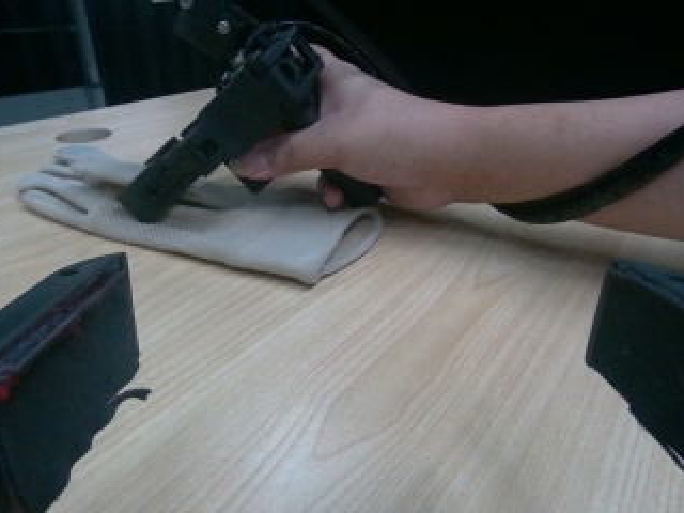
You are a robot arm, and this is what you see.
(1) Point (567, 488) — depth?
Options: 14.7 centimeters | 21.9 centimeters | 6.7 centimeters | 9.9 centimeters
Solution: 14.7 centimeters
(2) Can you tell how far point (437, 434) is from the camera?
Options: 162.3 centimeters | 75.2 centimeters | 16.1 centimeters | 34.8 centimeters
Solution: 16.1 centimeters
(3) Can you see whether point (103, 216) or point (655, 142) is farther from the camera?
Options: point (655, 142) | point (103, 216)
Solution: point (103, 216)
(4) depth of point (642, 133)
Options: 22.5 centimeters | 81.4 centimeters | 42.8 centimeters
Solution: 22.5 centimeters
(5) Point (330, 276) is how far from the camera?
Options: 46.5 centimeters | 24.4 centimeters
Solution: 24.4 centimeters
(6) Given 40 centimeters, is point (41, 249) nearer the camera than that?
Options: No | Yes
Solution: Yes
